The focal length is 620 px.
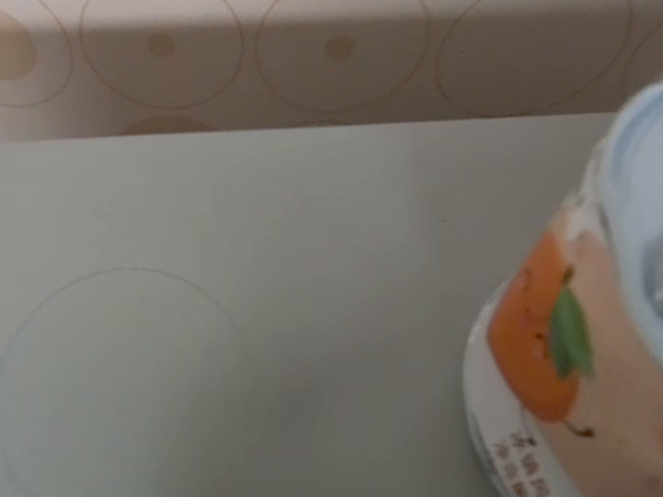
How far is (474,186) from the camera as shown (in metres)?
0.174

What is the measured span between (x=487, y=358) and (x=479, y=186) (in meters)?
0.054

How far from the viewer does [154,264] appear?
150 millimetres

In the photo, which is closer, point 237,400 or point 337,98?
point 237,400

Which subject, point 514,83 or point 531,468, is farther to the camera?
point 514,83

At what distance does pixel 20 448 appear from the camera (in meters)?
0.122

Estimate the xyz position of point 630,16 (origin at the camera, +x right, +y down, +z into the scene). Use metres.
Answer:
(0.158, -0.118, 0.407)

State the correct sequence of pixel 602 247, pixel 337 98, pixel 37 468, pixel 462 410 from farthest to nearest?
pixel 337 98
pixel 462 410
pixel 37 468
pixel 602 247

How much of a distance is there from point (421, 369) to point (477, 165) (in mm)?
58

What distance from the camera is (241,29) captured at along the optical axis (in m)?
0.388

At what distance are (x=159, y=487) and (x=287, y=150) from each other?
90 mm

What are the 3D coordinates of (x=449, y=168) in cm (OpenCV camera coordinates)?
(2.8, -1.9, 17.6)

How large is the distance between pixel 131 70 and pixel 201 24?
59 mm

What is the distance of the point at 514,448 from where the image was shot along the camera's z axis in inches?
5.11

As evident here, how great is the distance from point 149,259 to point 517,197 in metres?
0.094

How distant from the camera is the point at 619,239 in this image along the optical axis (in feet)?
0.310

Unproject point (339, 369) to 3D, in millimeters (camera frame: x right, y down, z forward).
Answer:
(1, 26, 143)

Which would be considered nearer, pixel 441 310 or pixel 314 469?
pixel 314 469

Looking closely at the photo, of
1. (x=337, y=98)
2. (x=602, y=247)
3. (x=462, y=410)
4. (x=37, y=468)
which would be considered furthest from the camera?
(x=337, y=98)

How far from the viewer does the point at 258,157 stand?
17.0 cm

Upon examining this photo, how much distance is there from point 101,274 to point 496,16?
316mm

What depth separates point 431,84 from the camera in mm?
435

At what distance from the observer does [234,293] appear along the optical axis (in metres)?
0.149
